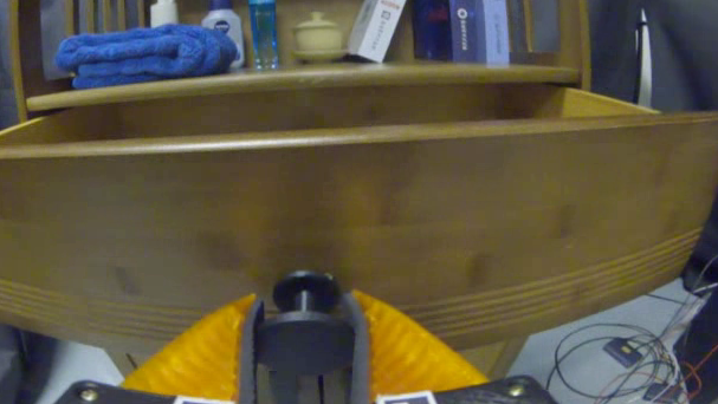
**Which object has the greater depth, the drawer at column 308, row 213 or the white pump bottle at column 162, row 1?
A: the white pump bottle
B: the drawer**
A

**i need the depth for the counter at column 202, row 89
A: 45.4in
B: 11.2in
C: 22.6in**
B

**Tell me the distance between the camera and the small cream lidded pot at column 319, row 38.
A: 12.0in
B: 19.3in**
B

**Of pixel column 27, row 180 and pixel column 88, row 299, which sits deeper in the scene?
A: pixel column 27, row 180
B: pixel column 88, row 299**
B

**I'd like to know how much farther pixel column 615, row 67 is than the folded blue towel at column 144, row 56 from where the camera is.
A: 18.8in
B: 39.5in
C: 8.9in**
A

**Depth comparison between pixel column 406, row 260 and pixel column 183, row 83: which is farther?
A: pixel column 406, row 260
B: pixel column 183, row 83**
B

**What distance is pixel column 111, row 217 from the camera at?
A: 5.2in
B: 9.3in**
A

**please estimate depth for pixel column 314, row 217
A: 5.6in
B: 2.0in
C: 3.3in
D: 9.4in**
A

